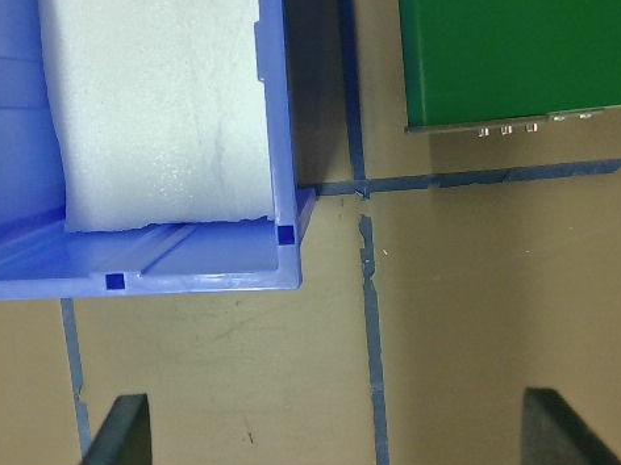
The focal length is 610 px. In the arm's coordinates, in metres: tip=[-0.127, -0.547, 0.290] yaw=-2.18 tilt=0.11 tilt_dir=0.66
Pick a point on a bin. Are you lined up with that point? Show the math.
Bin: pixel (7, 247)
Spot straight below the gripper: (345, 231)
Gap right in the image: about -0.209 m
Gap up in the image: about 0.006 m (measured parallel to the ground, though from here the point appears below the landing spot)
Image right, in the arm's axes = (cos(yaw), sin(yaw)) = (cos(-2.18), sin(-2.18)) = (-0.572, -0.820)
Image up, in the arm's axes = (-sin(yaw), cos(yaw)) = (0.820, -0.572)
Move = gap right * image right + gap up * image up = -0.209 * (-0.572, -0.820) + 0.006 * (0.820, -0.572) = (0.124, 0.168) m
Goal = tip + move = (-0.127, -0.547) + (0.124, 0.168) = (-0.003, -0.379) m
Length of the move = sqrt(0.124^2 + 0.168^2) = 0.209 m
Lined up (within 0.02 m)? 0.209 >= 0.02, so no
